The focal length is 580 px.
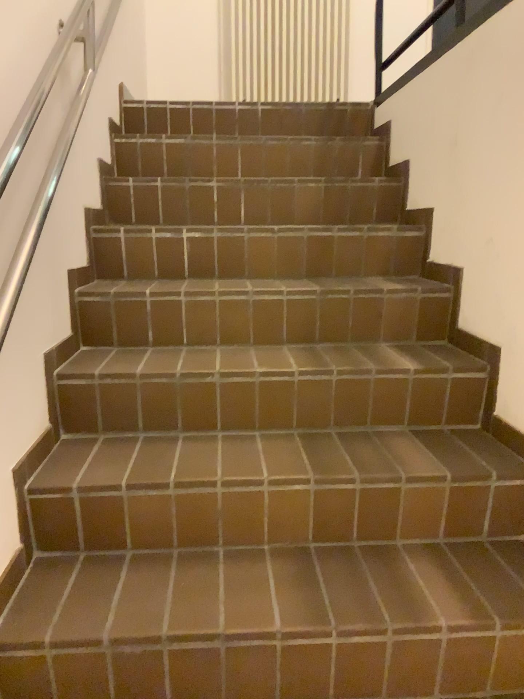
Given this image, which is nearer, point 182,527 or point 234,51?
point 182,527

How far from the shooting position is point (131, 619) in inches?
43.1

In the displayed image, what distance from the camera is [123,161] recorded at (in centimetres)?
244

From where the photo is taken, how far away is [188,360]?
1.64 m

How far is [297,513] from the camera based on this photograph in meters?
1.34

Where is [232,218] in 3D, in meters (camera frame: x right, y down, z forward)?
(-0.11, -0.46, 2.18)

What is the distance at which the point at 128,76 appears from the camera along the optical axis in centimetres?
303

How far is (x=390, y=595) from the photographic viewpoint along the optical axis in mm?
1163

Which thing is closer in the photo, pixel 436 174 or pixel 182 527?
pixel 182 527

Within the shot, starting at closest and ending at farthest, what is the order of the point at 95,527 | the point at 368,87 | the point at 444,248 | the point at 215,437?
the point at 95,527 < the point at 215,437 < the point at 444,248 < the point at 368,87

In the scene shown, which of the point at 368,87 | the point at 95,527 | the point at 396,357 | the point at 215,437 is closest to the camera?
the point at 95,527

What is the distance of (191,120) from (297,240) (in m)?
0.97

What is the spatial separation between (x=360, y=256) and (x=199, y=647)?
1381 mm

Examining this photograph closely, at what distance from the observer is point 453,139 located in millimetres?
1816

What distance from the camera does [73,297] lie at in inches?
66.9

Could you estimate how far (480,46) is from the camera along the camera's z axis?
1629 millimetres

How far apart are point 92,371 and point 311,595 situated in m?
0.80

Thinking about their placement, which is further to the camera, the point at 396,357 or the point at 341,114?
the point at 341,114

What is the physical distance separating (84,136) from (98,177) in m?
0.23

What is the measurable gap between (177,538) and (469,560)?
2.16ft

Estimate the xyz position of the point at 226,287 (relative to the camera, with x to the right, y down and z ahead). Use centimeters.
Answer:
(-11, -17, 179)

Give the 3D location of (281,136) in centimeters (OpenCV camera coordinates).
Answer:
(9, -92, 262)

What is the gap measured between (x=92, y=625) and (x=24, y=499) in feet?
0.98
